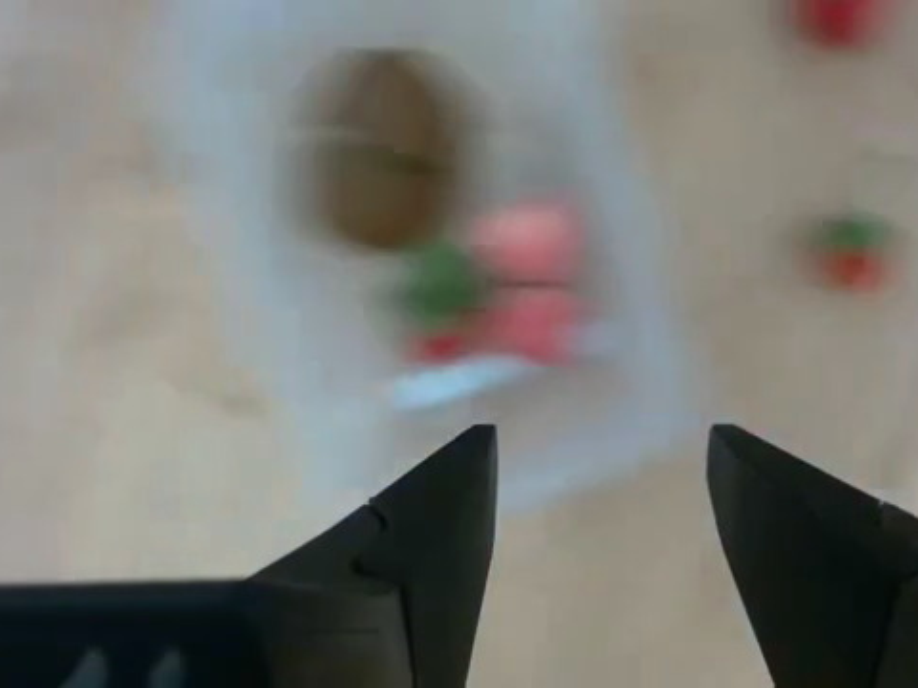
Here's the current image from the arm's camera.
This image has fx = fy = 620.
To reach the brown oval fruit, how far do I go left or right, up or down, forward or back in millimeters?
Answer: Left: 62 millimeters, then up: 52 millimeters, then forward: 103 millimeters
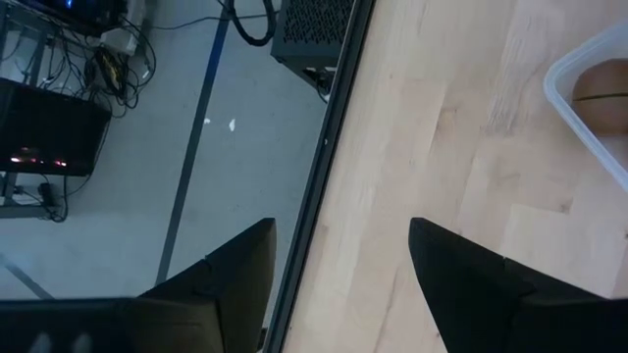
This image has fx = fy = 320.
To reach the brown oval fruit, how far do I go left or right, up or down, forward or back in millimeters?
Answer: Right: 230 millimeters, then up: 42 millimeters, then forward: 180 millimeters
